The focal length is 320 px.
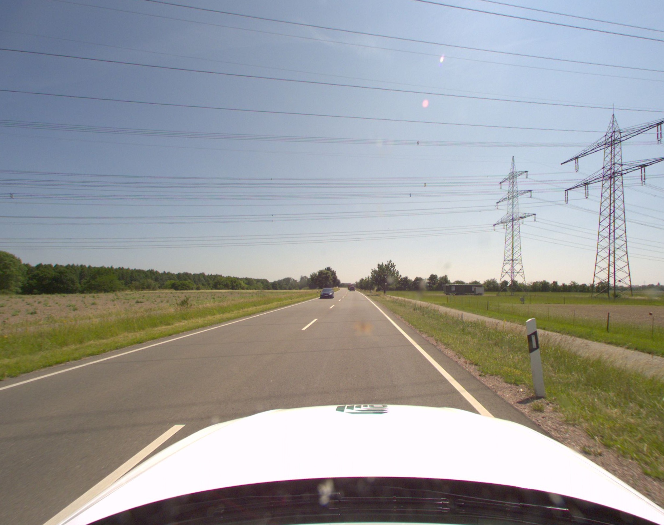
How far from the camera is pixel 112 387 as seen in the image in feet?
16.9

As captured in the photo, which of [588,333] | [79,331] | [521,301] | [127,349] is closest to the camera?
[127,349]

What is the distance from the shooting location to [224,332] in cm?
1129

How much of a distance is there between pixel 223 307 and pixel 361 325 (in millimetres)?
12212

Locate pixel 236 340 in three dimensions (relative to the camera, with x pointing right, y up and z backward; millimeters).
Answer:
(-2735, -2277, -9360)

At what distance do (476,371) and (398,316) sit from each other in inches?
425

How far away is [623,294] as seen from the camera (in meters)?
60.0

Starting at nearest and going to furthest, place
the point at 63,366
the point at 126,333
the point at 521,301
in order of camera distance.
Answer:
the point at 63,366 < the point at 126,333 < the point at 521,301

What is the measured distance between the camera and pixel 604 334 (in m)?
14.6

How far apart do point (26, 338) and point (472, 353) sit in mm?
12756

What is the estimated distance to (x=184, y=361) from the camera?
6.92m

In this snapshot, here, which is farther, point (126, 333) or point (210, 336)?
point (126, 333)

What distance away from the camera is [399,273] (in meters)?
58.0

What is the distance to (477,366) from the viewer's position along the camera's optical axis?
18.9ft

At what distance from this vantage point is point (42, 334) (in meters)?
10.5

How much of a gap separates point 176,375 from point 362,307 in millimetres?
18217

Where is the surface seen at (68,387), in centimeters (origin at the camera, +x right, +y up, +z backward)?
(-417, -197, -528)

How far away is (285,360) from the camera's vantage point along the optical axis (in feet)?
21.6

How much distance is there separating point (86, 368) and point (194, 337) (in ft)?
13.0

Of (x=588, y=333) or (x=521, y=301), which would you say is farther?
(x=521, y=301)

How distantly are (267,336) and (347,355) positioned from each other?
13.1 feet

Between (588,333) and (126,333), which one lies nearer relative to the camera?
(126,333)

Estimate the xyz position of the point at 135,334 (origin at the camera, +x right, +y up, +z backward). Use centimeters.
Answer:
(-665, -244, -1125)
